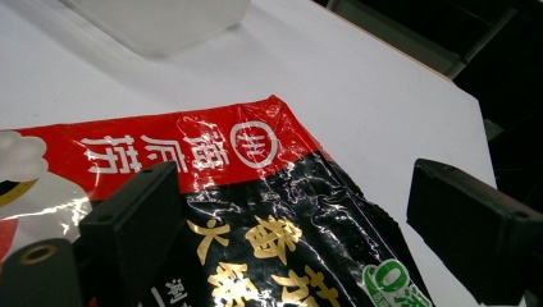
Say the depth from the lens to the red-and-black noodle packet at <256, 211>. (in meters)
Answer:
Roughly 0.124 metres from the viewpoint.
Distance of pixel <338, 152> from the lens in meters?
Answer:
Roughly 0.203 metres from the viewpoint.
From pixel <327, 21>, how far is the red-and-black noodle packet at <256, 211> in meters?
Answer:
Close to 0.321 metres.
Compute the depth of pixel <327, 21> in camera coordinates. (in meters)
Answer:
Somewhere near 0.362 metres.
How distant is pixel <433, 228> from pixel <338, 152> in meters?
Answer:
Just about 0.122 metres.
